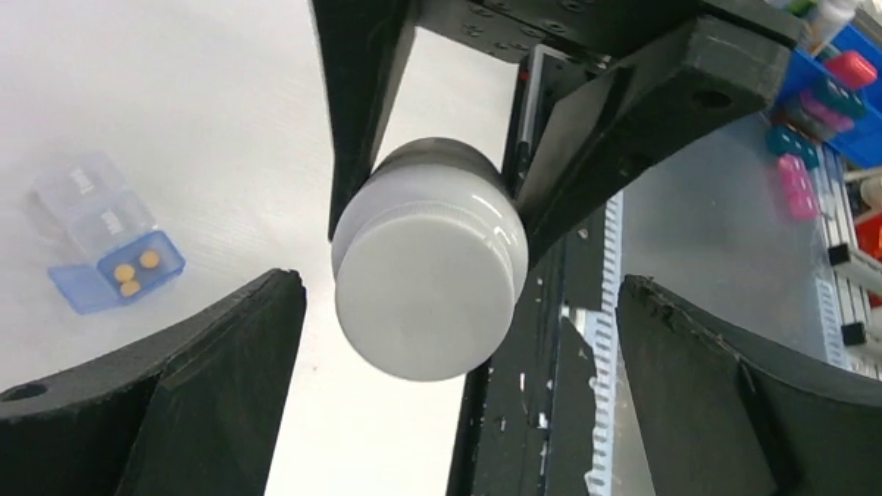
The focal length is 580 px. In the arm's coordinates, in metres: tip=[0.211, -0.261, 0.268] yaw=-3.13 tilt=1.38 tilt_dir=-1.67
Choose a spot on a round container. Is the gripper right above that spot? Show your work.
Round container: at (429, 239)
Going straight down, the gripper lands at: (458, 282)
Error right in the picture: about -0.020 m
Error up in the picture: about -0.002 m
Picture right, in the arm's axes = (cos(yaw), sin(yaw)) = (cos(-3.13), sin(-3.13)) = (-1.000, -0.012)
Picture up, in the arm's axes = (-sin(yaw), cos(yaw)) = (0.012, -1.000)
Move = error right * picture right + error up * picture up = -0.020 * (-1.000, -0.012) + (-0.002) * (0.012, -1.000) = (0.020, 0.002) m
New position = tip + move = (0.211, -0.261) + (0.020, 0.002) = (0.231, -0.259) m
Distance to move = sqrt(0.020^2 + 0.002^2) = 0.02010 m
Lined up (within 0.02 m)? 0.02010 >= 0.02, so no
